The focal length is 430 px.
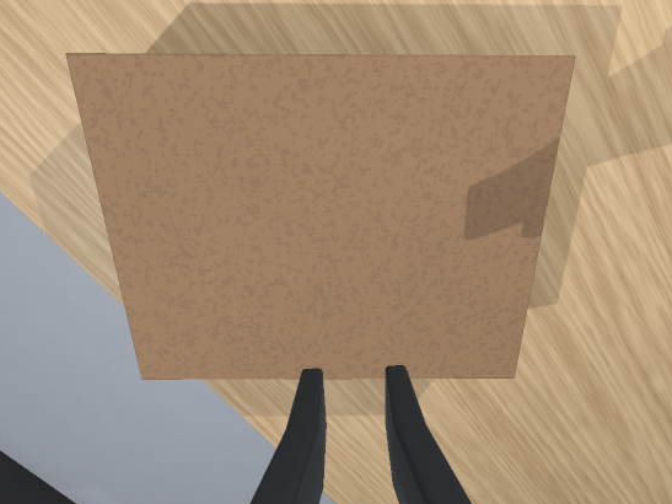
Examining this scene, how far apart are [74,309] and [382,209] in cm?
142.5

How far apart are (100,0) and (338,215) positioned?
173 mm

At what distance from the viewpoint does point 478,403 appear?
328 mm

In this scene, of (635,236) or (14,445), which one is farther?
(14,445)

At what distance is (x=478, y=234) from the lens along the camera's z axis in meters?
0.20

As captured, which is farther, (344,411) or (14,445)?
(14,445)

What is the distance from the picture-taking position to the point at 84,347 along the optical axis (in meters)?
1.40

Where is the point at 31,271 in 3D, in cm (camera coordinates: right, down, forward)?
(-89.9, 5.7, 130.2)

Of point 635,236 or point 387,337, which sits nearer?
point 387,337

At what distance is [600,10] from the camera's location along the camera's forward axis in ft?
0.75

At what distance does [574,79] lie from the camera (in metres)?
0.24

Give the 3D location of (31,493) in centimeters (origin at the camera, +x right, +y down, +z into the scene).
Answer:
(-109.7, 87.2, 156.3)

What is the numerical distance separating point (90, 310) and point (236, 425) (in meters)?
0.61

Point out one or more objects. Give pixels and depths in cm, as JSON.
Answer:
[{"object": "box", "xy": [323, 207], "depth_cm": 20.2}]

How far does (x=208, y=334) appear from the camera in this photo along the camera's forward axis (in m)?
0.23

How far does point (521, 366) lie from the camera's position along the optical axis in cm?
31.5

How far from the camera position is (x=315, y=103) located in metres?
0.19

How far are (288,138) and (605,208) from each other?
0.21 m
